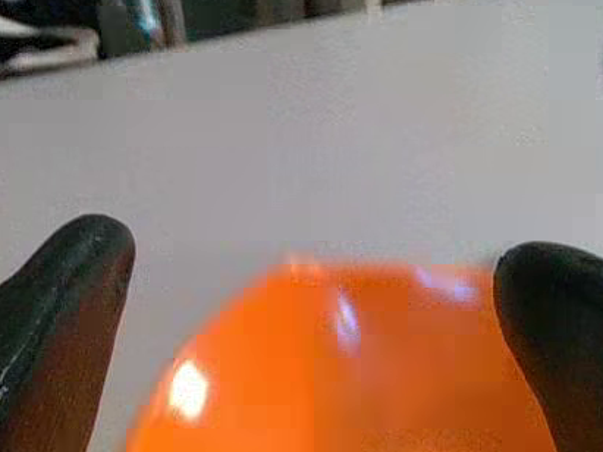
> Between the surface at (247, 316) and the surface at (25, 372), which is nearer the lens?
surface at (25, 372)
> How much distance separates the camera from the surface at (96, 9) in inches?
35.1
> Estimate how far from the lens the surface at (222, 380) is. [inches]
7.1
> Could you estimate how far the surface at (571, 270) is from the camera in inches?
3.3
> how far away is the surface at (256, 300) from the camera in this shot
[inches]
7.7
